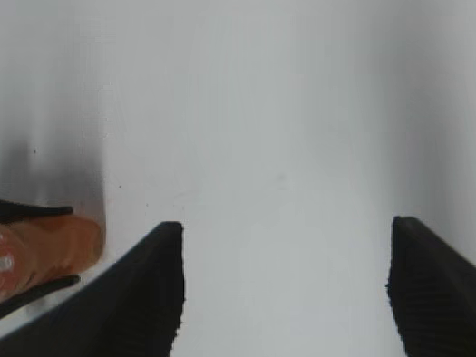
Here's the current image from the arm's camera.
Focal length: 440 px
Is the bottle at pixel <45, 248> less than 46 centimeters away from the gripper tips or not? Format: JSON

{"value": true}

